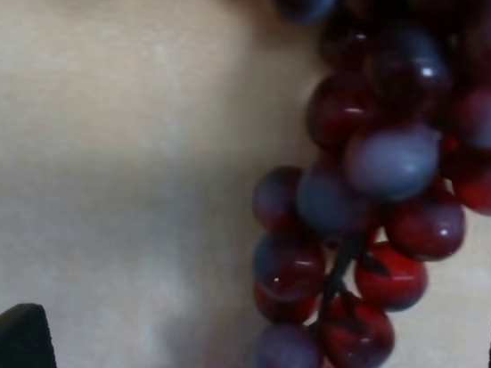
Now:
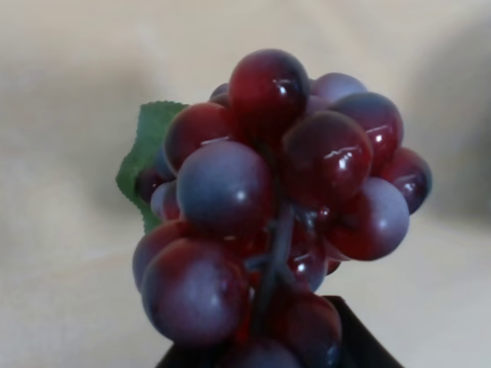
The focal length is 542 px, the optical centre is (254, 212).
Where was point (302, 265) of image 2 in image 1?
moved
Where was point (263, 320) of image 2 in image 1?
moved
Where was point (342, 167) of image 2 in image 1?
moved
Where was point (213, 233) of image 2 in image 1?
moved
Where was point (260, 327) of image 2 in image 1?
moved
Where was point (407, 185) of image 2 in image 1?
moved
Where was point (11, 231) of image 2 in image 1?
out of view
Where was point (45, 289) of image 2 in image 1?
out of view
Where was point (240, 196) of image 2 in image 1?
moved
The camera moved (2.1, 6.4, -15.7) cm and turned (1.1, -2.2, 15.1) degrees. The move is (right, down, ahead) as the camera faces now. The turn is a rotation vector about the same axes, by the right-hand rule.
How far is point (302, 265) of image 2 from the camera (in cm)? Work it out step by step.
In image 1: it moved, so can't triangulate
Estimated depth ≈ 11.6 cm
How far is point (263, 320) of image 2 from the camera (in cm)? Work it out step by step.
In image 1: it moved, so can't triangulate
Estimated depth ≈ 10.3 cm
